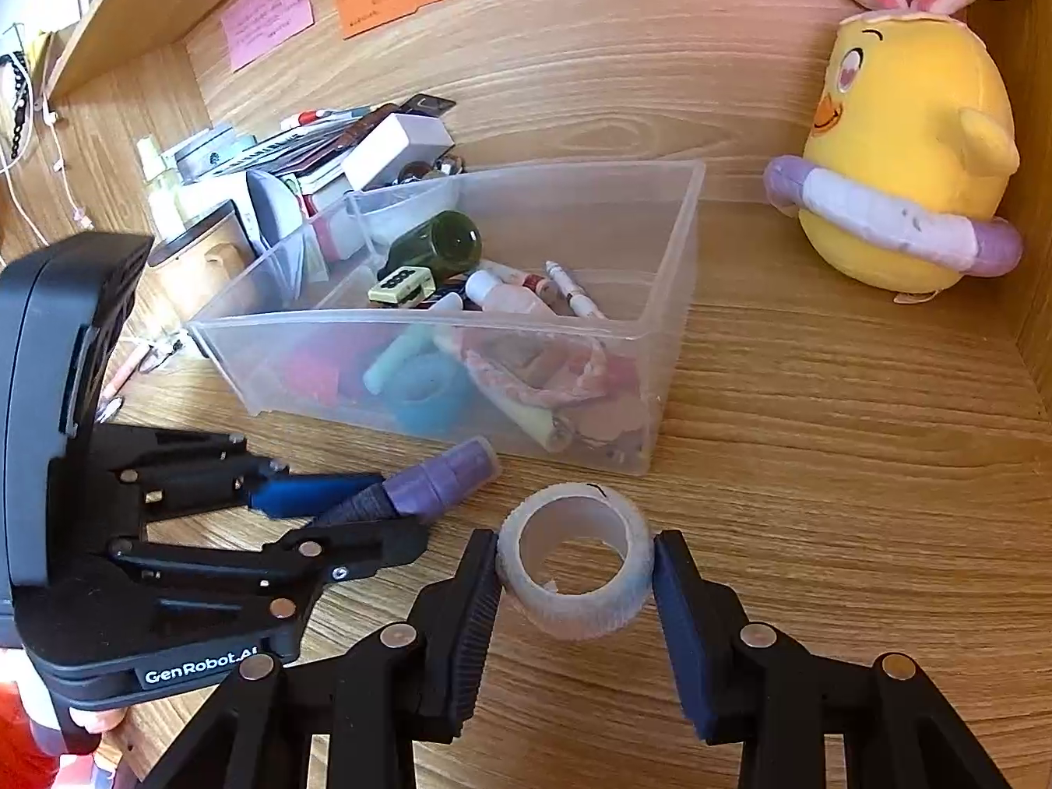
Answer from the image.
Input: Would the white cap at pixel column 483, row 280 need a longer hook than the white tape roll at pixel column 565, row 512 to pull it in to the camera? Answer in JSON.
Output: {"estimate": "yes"}
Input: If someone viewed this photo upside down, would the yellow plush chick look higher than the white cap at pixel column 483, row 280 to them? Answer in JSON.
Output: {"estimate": "no"}
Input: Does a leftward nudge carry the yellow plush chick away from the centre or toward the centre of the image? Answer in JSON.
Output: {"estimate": "toward the centre"}
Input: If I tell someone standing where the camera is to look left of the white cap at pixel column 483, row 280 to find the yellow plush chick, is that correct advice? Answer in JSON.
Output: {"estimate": "no"}
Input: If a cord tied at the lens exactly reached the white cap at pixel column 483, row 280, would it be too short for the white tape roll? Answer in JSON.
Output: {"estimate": "no"}
